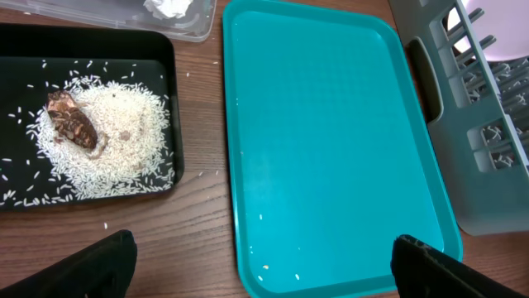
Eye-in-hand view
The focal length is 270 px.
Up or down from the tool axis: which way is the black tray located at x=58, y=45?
Up
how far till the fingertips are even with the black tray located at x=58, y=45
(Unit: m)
Approx. 0.234m
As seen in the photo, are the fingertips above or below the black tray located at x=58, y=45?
Below
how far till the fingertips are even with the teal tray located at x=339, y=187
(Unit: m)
Approx. 0.220m
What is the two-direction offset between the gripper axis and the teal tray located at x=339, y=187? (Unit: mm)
96mm right and 124mm down
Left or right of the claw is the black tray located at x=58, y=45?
Left
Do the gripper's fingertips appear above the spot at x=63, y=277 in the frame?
Yes
